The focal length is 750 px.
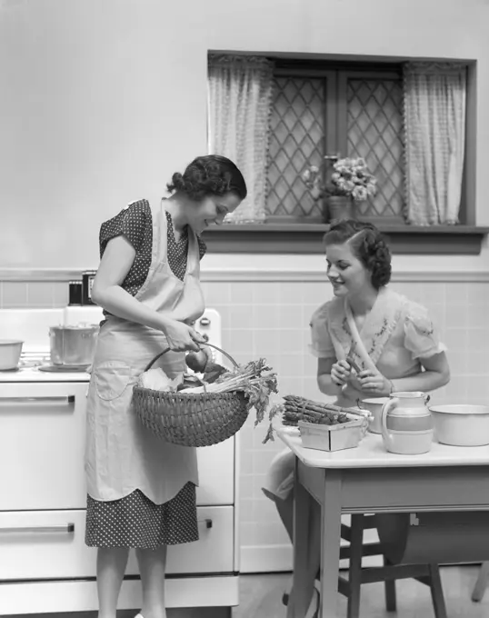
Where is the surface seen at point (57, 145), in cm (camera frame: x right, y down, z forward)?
(-85, -75, 343)

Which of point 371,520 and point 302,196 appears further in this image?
point 302,196

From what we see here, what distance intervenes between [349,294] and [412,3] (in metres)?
1.73

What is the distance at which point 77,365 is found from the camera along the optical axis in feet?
9.09

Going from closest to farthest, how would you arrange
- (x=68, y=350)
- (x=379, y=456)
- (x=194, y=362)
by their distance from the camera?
(x=379, y=456) < (x=194, y=362) < (x=68, y=350)

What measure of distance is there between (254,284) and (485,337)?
1.17 metres

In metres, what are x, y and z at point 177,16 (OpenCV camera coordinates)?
(-0.31, -1.35, 3.47)

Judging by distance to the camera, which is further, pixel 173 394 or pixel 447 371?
pixel 447 371

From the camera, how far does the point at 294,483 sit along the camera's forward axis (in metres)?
2.36

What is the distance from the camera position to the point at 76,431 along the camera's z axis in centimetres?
268

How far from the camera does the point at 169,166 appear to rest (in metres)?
3.48

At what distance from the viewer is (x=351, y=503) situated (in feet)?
6.11

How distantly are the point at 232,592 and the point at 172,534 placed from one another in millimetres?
506

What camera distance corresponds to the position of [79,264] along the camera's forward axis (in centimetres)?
346

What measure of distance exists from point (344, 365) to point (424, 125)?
5.85ft

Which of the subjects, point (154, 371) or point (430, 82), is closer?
point (154, 371)

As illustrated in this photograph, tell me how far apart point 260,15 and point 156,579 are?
8.29 feet

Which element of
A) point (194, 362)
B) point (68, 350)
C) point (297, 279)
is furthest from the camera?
point (297, 279)

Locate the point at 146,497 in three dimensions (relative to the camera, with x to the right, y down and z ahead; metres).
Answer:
(-0.29, 0.56, 2.23)

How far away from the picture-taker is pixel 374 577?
255 centimetres

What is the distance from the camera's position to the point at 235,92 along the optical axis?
3.60m

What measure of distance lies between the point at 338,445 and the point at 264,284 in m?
1.70

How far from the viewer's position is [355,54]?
141 inches
